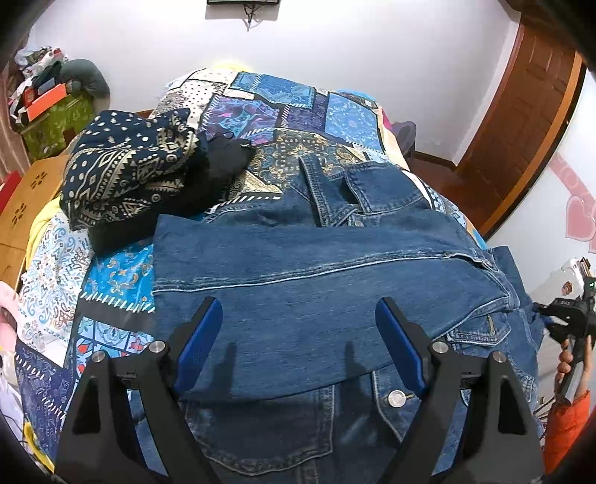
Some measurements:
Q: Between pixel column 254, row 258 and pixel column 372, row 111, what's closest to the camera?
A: pixel column 254, row 258
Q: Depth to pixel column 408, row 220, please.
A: about 0.280m
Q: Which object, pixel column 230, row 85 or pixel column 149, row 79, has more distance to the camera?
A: pixel column 149, row 79
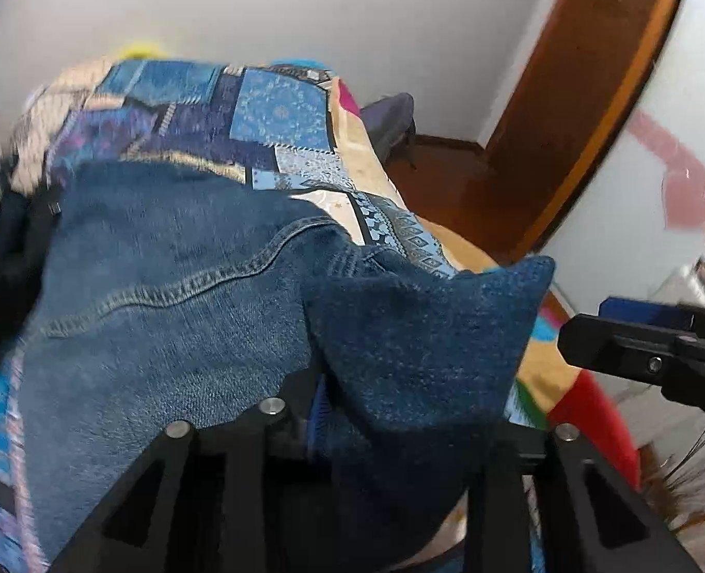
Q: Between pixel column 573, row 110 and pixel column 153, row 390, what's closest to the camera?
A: pixel column 153, row 390
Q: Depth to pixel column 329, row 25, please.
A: about 1.044m
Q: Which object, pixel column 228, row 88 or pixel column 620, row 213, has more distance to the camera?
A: pixel column 620, row 213
